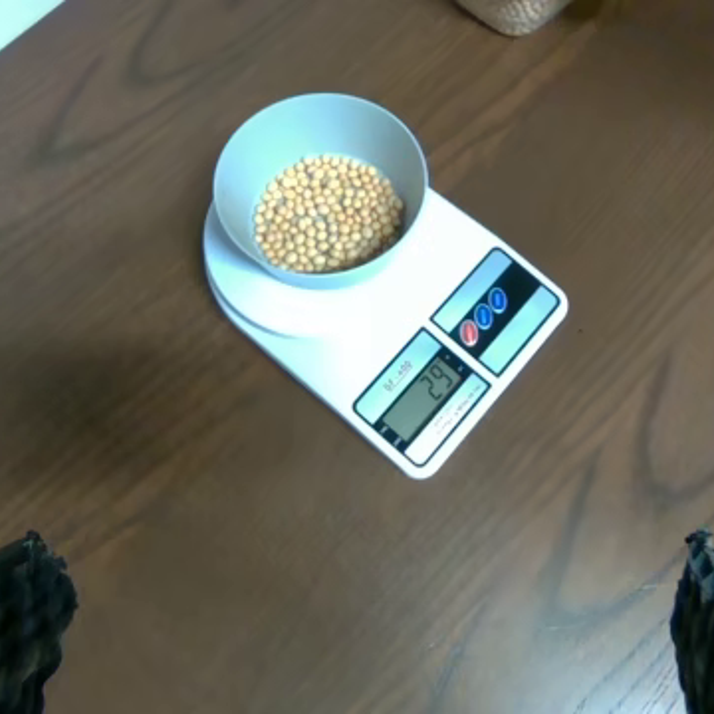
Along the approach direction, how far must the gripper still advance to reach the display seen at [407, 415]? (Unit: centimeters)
About 26.1 centimeters along the axis.
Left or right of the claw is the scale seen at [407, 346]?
Right, I think.
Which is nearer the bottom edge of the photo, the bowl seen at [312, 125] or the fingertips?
The fingertips are closer to the bottom edge than the bowl seen at [312, 125].
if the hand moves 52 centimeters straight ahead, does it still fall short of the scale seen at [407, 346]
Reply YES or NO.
NO
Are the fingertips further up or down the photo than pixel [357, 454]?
In the photo, the fingertips appear further down.
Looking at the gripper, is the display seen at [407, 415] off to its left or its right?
Right, as far as I can tell.
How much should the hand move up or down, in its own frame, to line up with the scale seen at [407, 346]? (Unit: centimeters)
Move 9.6 centimeters down.
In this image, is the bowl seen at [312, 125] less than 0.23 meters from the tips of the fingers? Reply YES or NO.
NO
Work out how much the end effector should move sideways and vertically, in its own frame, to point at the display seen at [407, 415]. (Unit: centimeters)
Shift 2.0 centimeters right and 12.9 centimeters down.
